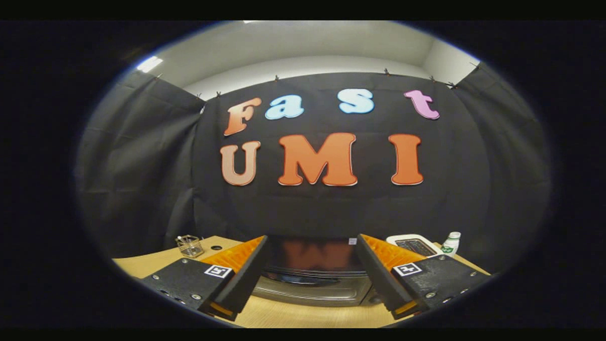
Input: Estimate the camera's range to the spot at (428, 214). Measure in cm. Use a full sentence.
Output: The depth of the spot at (428, 214) is 52.2 centimetres.
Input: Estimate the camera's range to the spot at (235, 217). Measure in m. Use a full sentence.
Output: Seen from the camera, the spot at (235, 217) lies at a depth of 0.776 metres.
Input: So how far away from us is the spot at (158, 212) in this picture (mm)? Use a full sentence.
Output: The spot at (158, 212) is at a depth of 623 millimetres.
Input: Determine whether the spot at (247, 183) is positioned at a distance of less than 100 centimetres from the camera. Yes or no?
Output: yes
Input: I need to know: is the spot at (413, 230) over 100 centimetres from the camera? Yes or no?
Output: no
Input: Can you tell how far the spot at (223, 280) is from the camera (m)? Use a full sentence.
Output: The spot at (223, 280) sits 0.063 metres from the camera.
